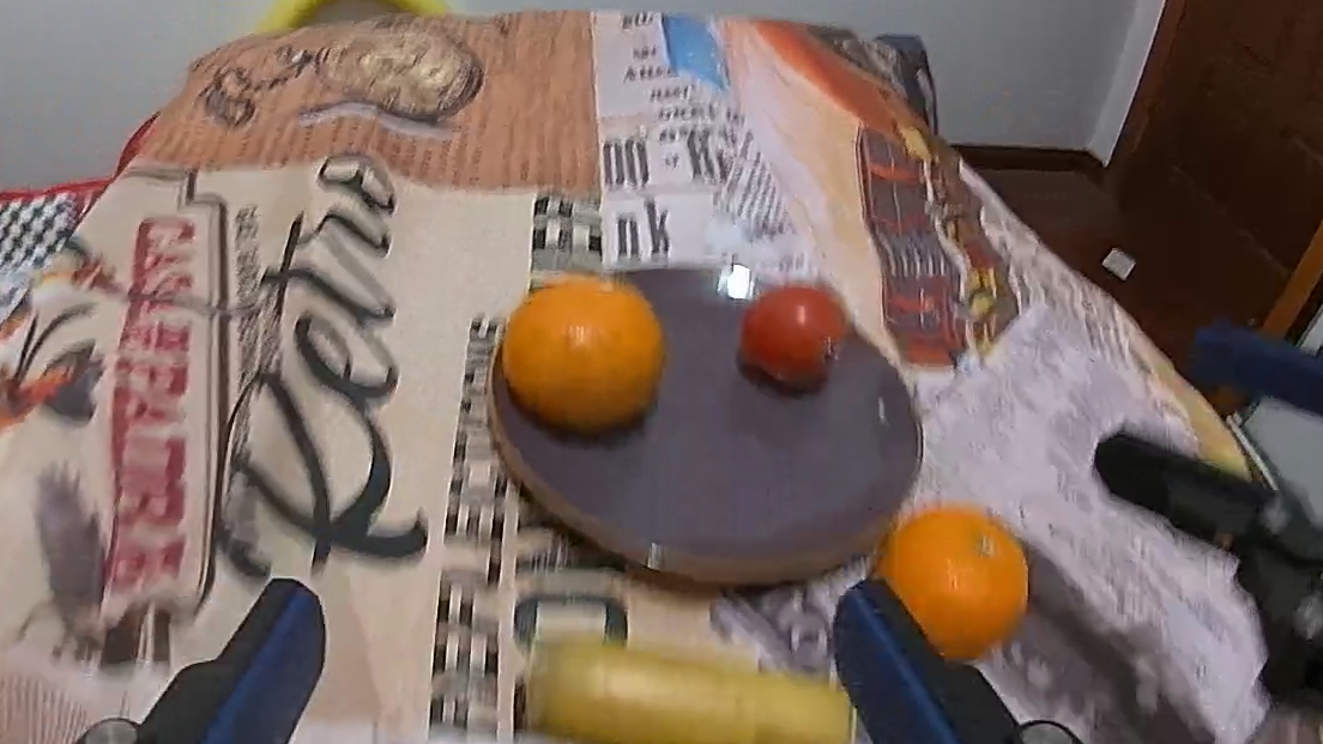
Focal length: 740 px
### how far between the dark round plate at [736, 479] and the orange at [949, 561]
~9.8cm

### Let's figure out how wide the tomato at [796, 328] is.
~4.5cm

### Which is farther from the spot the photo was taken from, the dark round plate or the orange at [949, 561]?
the dark round plate

